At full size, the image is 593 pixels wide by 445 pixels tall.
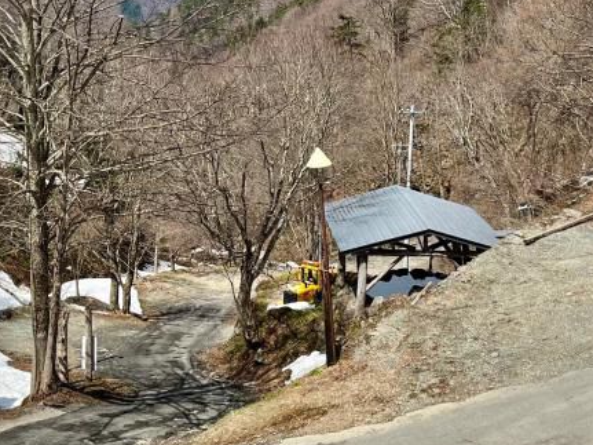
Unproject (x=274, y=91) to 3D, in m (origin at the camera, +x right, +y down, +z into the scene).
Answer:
(-1.00, -5.57, 30.84)

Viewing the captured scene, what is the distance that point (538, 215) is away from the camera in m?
34.2

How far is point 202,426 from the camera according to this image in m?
15.8

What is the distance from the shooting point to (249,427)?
1377cm

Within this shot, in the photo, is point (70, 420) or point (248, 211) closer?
point (70, 420)

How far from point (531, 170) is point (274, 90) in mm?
17504

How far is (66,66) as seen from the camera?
575 inches

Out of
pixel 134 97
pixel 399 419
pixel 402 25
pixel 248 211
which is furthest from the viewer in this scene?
pixel 402 25

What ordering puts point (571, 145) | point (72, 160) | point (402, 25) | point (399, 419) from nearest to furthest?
1. point (399, 419)
2. point (72, 160)
3. point (571, 145)
4. point (402, 25)

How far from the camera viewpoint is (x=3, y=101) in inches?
589

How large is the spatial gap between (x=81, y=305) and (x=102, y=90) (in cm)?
1642

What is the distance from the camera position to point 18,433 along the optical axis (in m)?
13.5

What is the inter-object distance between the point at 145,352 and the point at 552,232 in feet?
48.0

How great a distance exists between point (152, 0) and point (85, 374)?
35.2ft

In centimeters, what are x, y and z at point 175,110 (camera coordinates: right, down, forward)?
(-254, -233, 1492)

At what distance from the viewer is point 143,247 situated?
40.0 meters

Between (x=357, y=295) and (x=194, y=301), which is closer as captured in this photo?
(x=357, y=295)

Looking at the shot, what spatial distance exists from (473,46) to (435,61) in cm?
319

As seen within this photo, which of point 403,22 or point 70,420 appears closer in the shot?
point 70,420

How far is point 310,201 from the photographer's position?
3471cm

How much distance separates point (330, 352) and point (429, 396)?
423cm

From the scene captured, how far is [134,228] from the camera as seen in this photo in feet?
108

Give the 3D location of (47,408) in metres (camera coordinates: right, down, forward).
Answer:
(-5.27, 3.90, 15.16)
